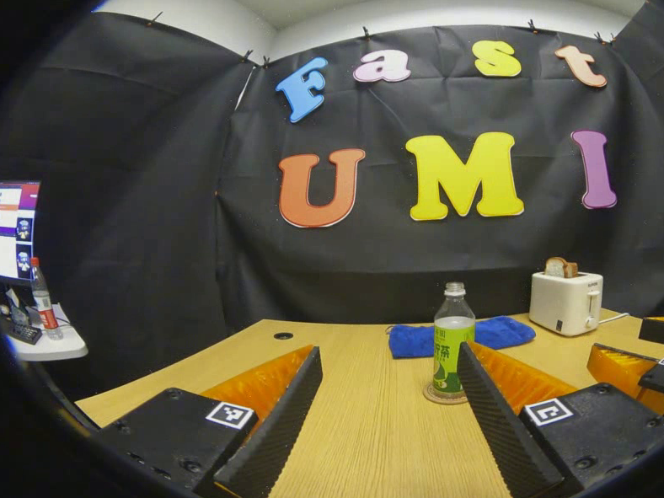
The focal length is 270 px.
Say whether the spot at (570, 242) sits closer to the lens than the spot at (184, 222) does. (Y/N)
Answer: Y
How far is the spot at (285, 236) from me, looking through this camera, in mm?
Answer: Measured from the camera, the spot at (285, 236) is 836 mm away.
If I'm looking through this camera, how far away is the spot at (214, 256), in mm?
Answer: From where the picture was taken, the spot at (214, 256) is about 898 mm away.
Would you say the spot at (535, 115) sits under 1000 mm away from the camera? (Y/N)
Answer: Y
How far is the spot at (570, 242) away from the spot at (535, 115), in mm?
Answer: Going straight from the spot at (570, 242) to the spot at (535, 115) covers 476 mm.
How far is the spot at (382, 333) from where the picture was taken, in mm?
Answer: The camera sees the spot at (382, 333) at a depth of 649 mm.
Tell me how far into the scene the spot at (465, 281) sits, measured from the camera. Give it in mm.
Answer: The camera's distance to the spot at (465, 281) comes out to 658 mm.
